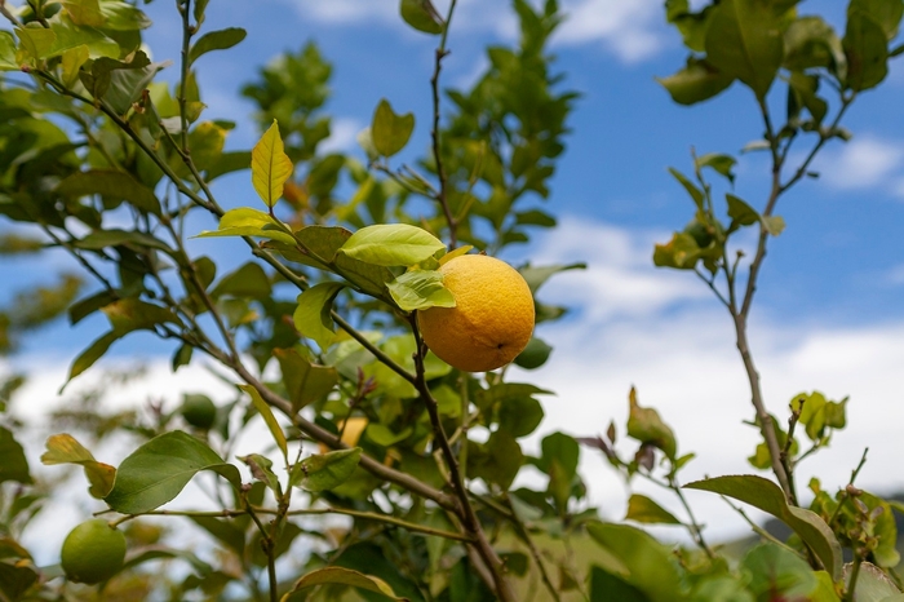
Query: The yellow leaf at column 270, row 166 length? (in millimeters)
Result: 51mm
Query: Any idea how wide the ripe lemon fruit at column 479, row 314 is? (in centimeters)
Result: 6.6cm
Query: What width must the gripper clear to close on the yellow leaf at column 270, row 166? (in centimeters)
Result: 2.4cm
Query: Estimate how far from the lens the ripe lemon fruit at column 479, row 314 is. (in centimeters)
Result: 65.3cm
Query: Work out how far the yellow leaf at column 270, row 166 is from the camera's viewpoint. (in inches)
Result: 27.1in
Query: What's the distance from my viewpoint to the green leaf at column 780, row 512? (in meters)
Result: 0.655m
